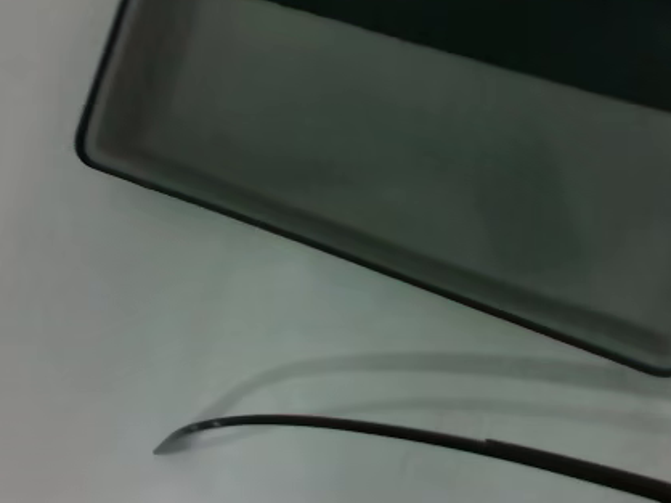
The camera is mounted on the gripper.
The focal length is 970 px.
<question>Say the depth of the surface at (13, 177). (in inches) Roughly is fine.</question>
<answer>10</answer>
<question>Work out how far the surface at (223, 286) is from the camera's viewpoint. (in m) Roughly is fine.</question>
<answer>0.23</answer>
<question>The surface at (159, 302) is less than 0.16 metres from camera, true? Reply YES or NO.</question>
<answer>NO.</answer>
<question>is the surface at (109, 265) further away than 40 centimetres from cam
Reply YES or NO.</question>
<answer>NO.</answer>
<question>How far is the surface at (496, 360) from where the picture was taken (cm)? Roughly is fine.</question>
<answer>21</answer>
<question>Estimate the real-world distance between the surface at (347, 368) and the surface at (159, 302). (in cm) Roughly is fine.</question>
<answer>5</answer>
